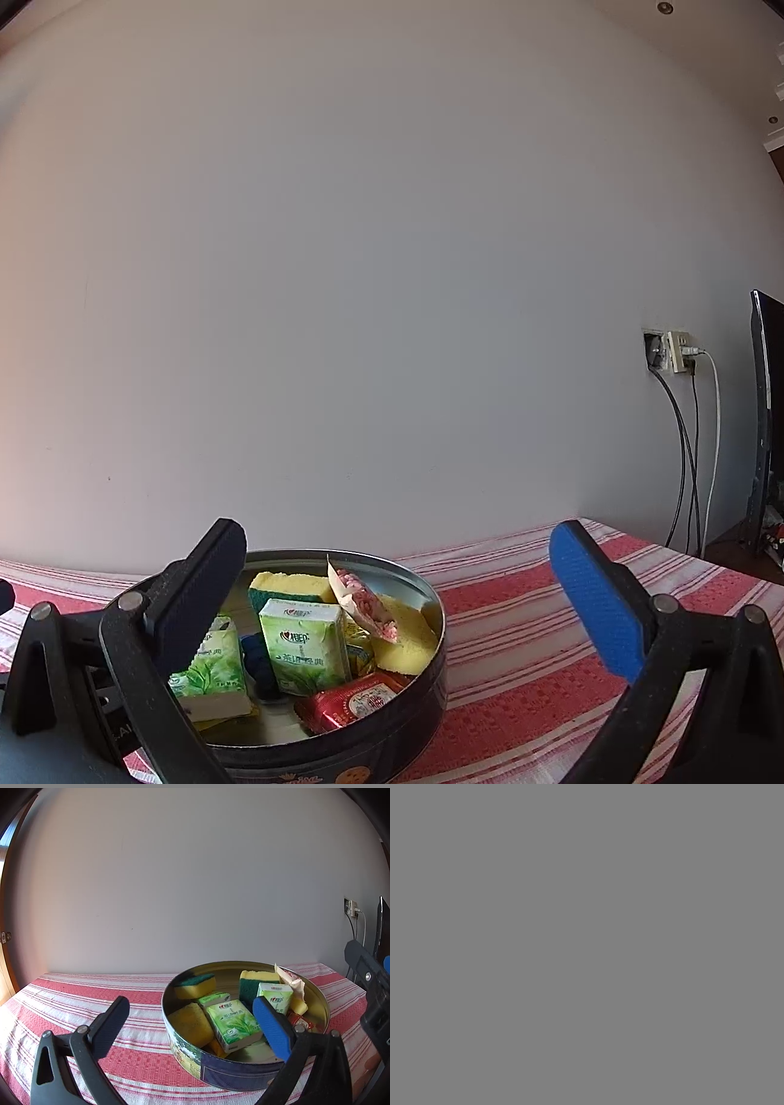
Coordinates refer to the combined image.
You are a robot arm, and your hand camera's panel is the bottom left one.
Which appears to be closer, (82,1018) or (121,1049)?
(121,1049)

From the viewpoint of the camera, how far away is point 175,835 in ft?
1.047

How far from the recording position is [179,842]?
0.327m

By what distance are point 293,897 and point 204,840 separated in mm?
331

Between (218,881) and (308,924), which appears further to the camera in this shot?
(308,924)

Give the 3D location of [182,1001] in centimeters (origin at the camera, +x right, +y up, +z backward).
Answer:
(-1.5, -8.1, -24.8)

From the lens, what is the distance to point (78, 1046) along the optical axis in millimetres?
46

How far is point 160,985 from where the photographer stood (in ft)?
1.224

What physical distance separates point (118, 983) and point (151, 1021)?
0.190 metres

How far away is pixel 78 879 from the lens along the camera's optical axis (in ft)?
1.129

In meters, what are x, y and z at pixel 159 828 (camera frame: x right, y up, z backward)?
(-0.088, 0.362, -0.309)

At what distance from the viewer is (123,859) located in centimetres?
33.7

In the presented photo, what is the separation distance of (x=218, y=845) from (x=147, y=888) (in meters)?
0.235

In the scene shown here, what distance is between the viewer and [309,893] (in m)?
0.373

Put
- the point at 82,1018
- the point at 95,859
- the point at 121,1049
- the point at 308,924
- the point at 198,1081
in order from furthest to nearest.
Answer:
1. the point at 308,924
2. the point at 95,859
3. the point at 82,1018
4. the point at 121,1049
5. the point at 198,1081

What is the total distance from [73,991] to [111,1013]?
374mm

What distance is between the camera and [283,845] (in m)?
0.321
